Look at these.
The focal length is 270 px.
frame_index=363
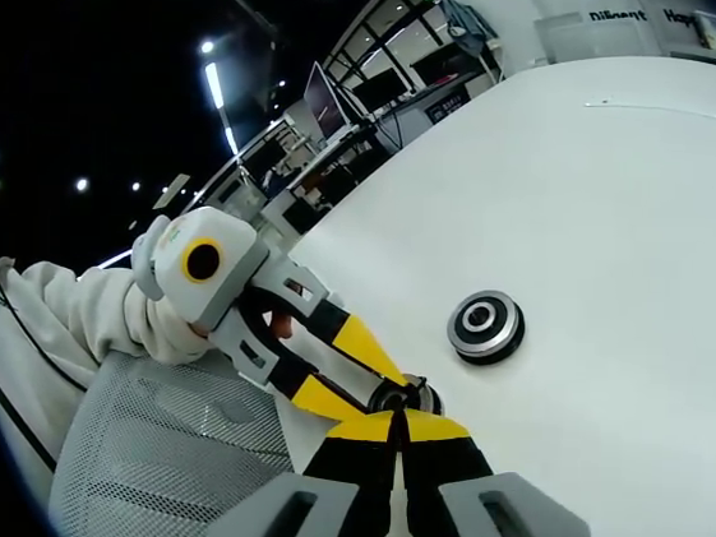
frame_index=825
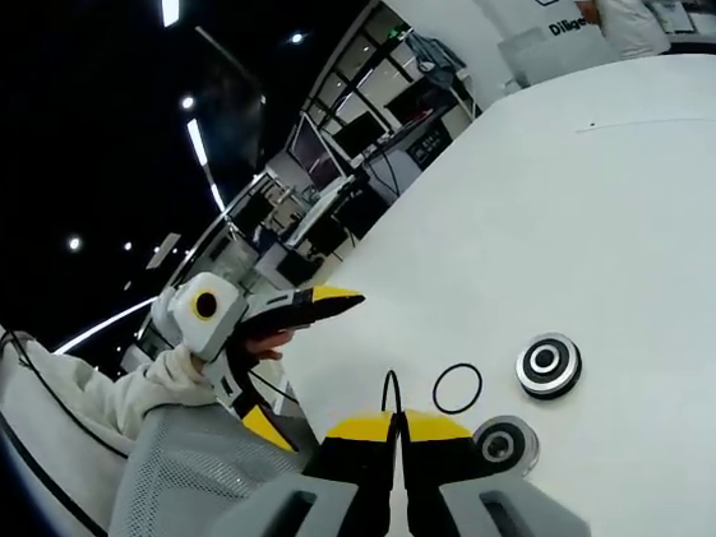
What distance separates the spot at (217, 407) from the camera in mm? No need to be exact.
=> Approx. 279 millimetres
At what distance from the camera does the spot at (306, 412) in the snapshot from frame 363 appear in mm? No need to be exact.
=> Approx. 199 millimetres
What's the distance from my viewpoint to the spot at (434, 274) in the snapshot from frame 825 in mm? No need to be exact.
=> Approx. 322 millimetres
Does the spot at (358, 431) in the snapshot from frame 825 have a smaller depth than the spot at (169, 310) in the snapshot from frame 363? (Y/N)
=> Y
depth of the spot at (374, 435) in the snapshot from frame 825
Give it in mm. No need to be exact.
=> Approx. 76 millimetres
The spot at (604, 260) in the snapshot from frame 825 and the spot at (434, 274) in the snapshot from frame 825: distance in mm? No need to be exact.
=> Approx. 201 millimetres
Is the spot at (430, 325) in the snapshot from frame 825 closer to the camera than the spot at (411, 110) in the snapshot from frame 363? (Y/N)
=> Y
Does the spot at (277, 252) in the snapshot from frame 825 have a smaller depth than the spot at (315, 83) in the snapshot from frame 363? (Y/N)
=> N
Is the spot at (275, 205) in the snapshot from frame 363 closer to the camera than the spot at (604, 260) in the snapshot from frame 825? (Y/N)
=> N
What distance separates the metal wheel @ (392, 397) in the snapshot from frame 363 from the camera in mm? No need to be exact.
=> Approx. 134 millimetres
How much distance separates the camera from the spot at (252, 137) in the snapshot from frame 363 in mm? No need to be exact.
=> Approx. 4929 millimetres
